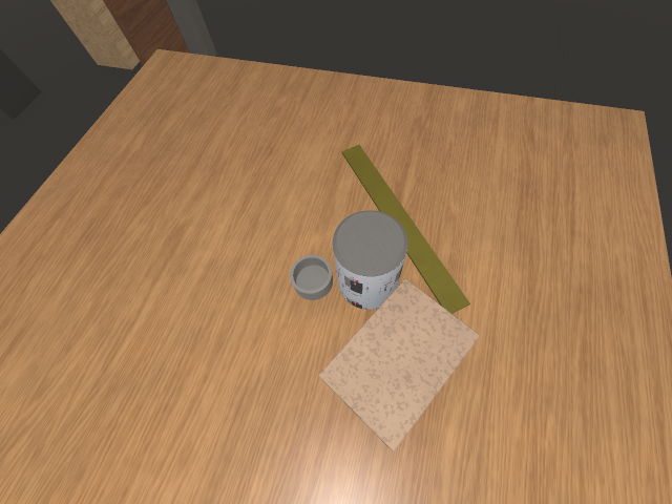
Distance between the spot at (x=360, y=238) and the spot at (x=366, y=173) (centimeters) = 20
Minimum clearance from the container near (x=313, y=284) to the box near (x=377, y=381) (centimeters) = 7
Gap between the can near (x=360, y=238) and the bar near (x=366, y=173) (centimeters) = 3
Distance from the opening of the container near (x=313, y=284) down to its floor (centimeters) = 2
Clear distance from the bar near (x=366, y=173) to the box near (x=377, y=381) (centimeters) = 2
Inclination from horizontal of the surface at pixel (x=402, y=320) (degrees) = 0
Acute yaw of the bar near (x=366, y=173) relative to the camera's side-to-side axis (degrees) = 65
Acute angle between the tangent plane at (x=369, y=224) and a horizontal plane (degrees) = 0
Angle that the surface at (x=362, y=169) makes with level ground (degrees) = 1
